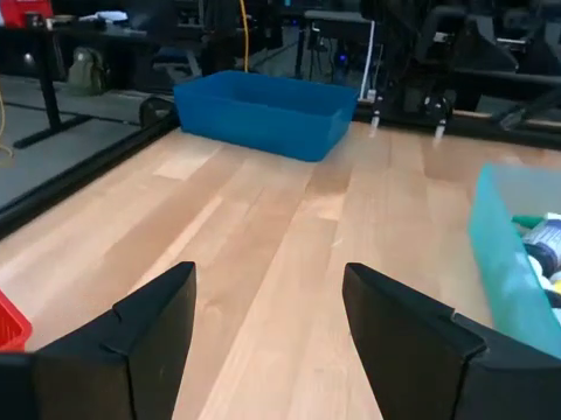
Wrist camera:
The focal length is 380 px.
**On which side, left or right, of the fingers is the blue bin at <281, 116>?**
Right.

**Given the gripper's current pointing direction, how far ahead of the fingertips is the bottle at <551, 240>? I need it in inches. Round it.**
Around 8 in.

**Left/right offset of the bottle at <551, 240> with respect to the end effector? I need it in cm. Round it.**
Right 26 cm.

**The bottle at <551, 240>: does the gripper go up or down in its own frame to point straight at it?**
Down.

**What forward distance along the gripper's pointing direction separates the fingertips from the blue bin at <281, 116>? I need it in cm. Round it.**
Around 43 cm.

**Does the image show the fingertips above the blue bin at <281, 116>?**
No.

